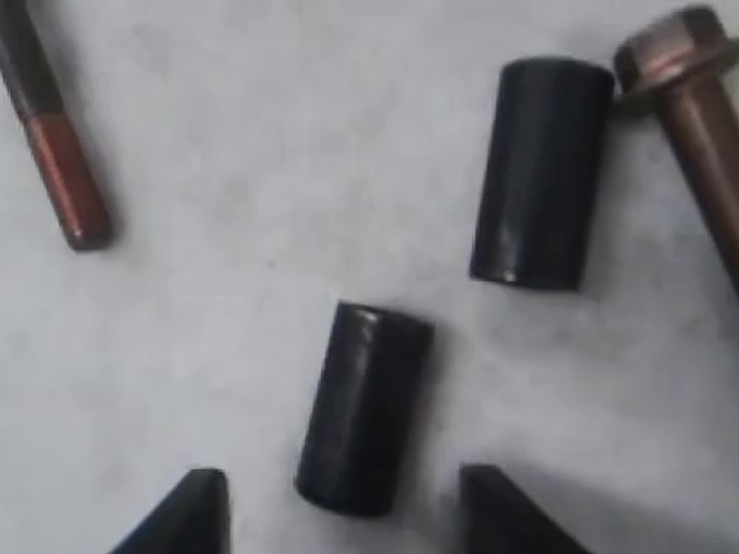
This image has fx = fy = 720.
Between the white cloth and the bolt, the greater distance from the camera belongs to the white cloth.
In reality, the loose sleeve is 1.7 centimetres wide.
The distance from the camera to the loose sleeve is 11.7 centimetres.
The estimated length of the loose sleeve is 3.4 centimetres.
